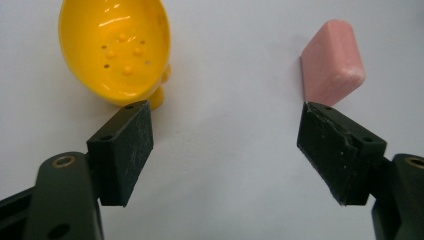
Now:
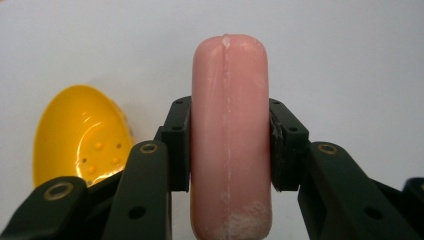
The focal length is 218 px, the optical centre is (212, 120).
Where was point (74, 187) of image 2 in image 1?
on the gripper
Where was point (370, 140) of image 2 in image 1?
[367, 96]
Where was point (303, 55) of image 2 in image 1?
[308, 25]
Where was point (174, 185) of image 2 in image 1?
on the gripper
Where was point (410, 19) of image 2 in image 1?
[390, 20]
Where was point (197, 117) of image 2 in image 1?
moved
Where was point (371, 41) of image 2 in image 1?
[362, 27]
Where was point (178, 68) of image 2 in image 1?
[198, 10]
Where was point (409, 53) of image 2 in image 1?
[392, 42]
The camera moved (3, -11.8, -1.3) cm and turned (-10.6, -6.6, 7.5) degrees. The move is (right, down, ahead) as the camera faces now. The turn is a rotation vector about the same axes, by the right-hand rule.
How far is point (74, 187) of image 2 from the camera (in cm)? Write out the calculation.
In image 1: it moves with the camera, so can't triangulate
Depth ~ 5.9 cm
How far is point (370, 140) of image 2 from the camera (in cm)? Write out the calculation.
In image 1: (367, 96)
Lens distortion: small
Without the rotation = (367, 96) rotated by (10.6, 6.6, -7.5) degrees = (410, 24)
Disparity in y = 24 - 140 = -116 px
Pixels from centre = 24 - 120 = -96 px
Depth = (focal length * move down - pixels from centre * move ahead) / disparity = (218 * (-11.8) - (-96) * (-1.3)) / (-116) = (-2572.4 - 124.8) / (-116) = -2697.2 / (-116) = 23.3 cm
